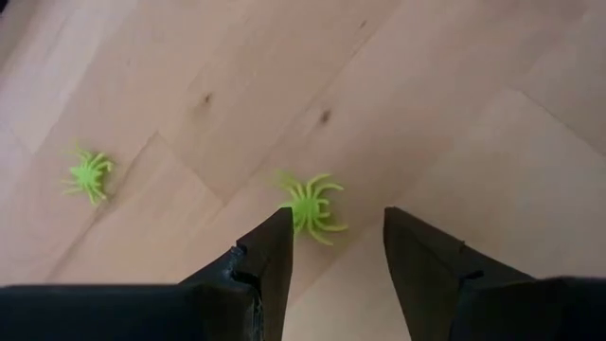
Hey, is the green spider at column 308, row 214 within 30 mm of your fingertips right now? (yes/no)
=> Yes.
